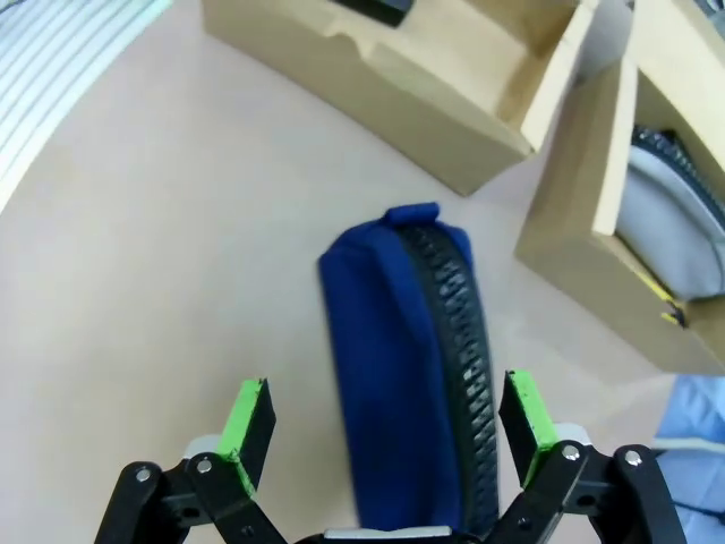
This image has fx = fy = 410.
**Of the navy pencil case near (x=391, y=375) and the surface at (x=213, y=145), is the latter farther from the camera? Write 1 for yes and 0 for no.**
1

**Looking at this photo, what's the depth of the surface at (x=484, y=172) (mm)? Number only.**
255

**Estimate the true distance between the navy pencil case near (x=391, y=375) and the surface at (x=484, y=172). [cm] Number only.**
14.2

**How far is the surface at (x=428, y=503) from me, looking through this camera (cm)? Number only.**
19.4

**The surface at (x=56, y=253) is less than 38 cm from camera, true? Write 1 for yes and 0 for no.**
1

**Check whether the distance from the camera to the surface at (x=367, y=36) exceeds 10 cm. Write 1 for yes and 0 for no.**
1

